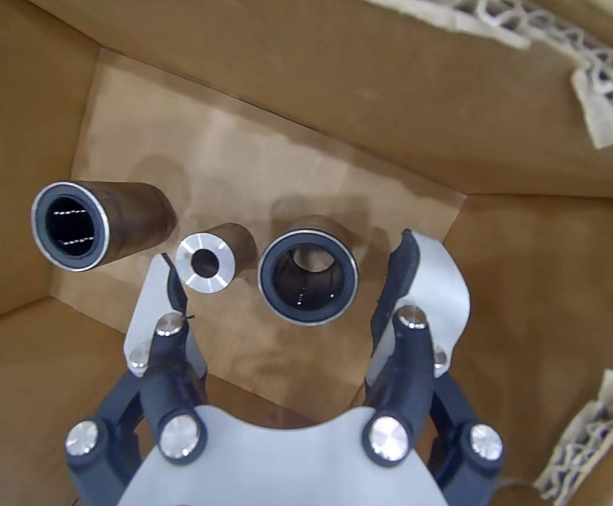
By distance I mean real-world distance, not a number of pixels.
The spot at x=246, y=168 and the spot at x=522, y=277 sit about seventeen centimetres from each other.
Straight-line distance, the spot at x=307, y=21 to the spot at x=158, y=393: ten centimetres.
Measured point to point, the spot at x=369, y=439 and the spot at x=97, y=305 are twenty-seven centimetres apart.
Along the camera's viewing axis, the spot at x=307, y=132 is nineteen centimetres out.
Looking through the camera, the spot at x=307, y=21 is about six centimetres away.
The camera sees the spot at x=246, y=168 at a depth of twenty centimetres.
